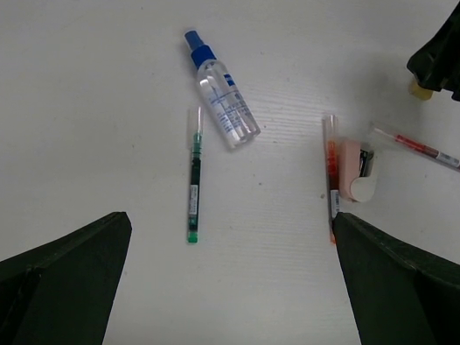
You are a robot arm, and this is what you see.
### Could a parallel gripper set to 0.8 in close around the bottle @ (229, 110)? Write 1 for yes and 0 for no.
0

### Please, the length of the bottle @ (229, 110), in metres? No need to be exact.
approximately 0.13 m

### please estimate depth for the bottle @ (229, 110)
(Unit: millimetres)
approximately 342 mm

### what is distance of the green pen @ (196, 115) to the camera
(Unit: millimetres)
approximately 360 mm

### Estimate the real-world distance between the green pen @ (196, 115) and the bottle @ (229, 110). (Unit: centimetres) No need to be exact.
approximately 4 cm

